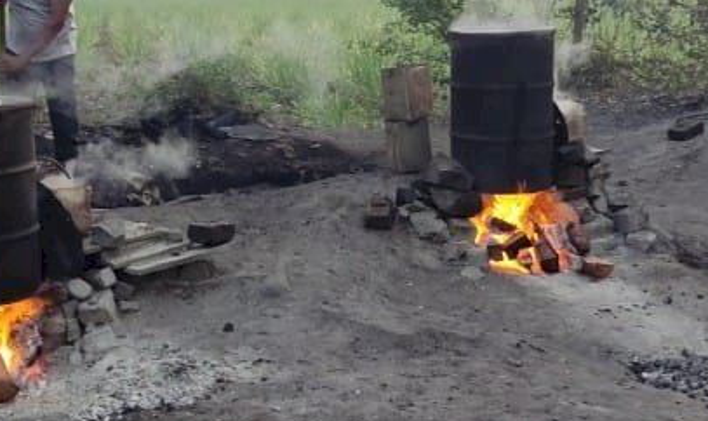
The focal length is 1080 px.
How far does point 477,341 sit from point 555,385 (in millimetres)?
669

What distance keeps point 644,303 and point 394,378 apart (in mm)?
1960

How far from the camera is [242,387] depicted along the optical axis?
5.33 metres

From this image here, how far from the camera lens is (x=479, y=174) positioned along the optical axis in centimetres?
751

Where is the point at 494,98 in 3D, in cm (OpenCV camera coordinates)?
(94, -75, 732)

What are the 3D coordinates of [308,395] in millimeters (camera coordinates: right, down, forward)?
(-216, 876, 5160)

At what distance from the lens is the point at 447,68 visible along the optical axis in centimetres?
1361

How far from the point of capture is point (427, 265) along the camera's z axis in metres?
6.97

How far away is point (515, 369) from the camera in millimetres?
5560

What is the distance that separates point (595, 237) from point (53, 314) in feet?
12.2

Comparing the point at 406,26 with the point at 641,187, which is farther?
the point at 406,26

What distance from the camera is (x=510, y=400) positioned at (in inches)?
201

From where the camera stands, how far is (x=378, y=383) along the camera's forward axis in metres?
5.32

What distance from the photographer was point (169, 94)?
34.4ft

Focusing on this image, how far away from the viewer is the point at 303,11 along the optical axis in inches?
1105

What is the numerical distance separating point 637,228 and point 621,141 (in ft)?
11.5

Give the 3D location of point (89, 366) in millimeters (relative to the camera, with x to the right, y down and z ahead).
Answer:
(-1370, 808, 5565)

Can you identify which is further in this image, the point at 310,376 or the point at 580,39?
the point at 580,39

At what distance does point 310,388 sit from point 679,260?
10.5 ft

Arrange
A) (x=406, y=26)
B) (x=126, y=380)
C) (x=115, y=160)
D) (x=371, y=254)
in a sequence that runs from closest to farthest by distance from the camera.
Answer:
1. (x=126, y=380)
2. (x=371, y=254)
3. (x=115, y=160)
4. (x=406, y=26)

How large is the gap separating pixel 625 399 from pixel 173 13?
74.2 ft

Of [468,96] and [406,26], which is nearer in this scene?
[468,96]

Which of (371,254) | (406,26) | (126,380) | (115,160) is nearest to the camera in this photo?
(126,380)
